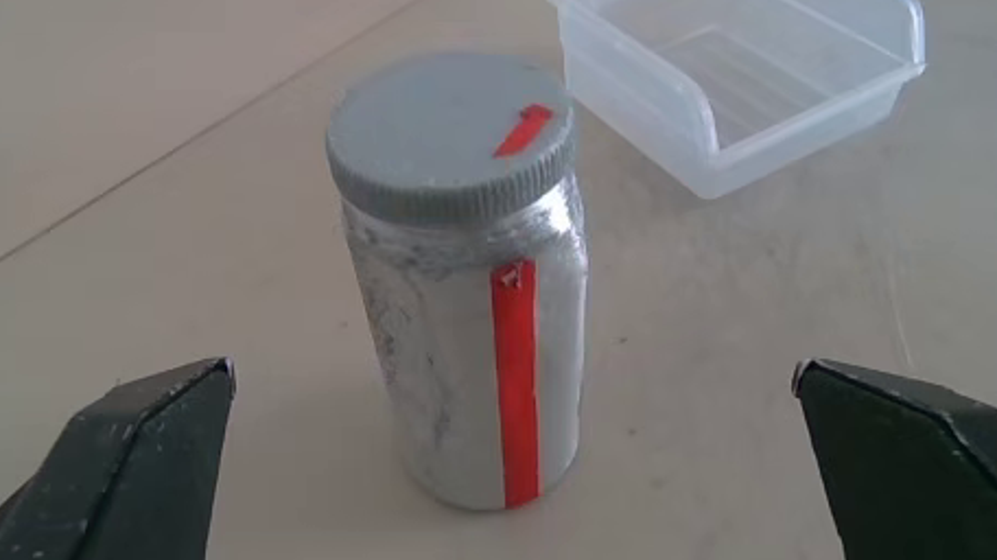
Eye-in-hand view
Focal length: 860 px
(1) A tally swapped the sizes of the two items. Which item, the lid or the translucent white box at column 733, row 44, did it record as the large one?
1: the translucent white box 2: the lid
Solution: 2: the lid
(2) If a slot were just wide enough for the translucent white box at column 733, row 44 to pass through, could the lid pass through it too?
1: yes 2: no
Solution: 1: yes
